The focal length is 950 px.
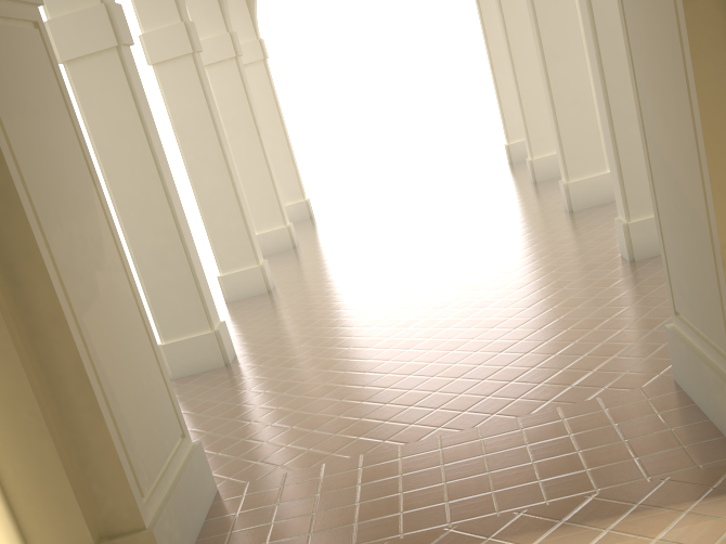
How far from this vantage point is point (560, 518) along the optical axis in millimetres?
5264

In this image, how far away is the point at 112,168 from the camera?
1046 centimetres

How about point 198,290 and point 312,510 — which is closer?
point 312,510

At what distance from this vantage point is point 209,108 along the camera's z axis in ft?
46.4

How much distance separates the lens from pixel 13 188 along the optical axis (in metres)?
5.26

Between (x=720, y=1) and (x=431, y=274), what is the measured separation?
7.83 m

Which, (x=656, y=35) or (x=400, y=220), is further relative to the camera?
(x=400, y=220)

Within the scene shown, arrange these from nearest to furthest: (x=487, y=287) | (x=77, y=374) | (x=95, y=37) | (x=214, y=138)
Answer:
(x=77, y=374) < (x=95, y=37) < (x=487, y=287) < (x=214, y=138)

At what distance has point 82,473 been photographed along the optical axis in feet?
18.3

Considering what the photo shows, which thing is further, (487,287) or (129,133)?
(487,287)

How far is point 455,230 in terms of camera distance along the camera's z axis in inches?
606

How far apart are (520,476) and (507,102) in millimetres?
16449

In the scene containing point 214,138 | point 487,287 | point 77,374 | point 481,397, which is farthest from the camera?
point 214,138

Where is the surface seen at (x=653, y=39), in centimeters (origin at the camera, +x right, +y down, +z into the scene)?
(166, -131, 564)

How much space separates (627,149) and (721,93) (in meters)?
5.30

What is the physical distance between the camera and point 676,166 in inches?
226

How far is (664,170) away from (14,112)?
3.89m

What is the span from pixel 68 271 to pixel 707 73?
12.1ft

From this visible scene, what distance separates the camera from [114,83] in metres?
10.3

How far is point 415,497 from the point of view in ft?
19.8

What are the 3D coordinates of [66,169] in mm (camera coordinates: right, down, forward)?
(-1855, -628, 6088)

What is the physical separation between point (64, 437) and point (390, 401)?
322cm

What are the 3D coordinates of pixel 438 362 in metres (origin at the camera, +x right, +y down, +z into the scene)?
(0.70, 0.84, 8.78)
